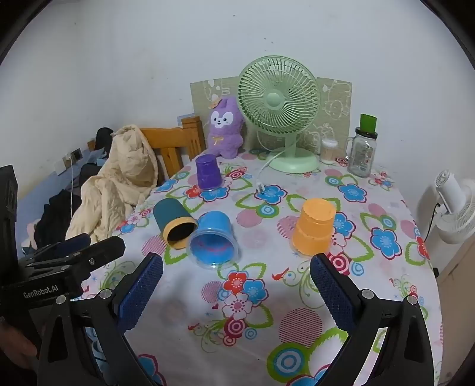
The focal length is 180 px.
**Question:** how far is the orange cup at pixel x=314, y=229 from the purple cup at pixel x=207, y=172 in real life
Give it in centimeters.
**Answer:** 29.2

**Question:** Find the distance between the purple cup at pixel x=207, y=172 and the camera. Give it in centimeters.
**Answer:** 44.0

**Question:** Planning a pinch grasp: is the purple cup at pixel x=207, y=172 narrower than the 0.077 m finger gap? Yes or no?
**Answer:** Yes.

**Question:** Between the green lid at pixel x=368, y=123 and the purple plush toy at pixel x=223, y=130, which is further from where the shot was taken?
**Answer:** purple plush toy

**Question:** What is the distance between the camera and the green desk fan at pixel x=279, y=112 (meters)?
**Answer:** 0.383

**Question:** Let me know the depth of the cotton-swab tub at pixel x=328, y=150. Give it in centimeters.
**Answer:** 51.0

